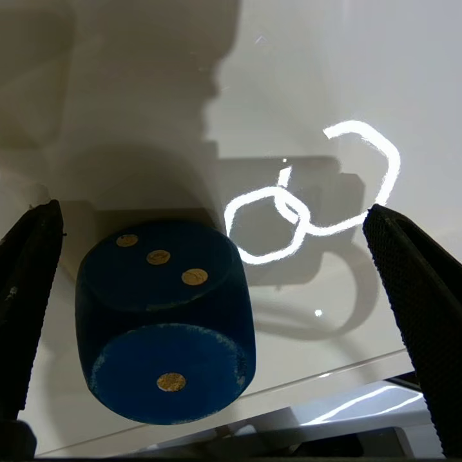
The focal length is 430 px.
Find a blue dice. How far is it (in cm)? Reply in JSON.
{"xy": [163, 305], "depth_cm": 11.7}
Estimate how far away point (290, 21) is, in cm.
11.8
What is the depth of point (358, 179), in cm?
14.9
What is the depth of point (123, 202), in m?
0.151
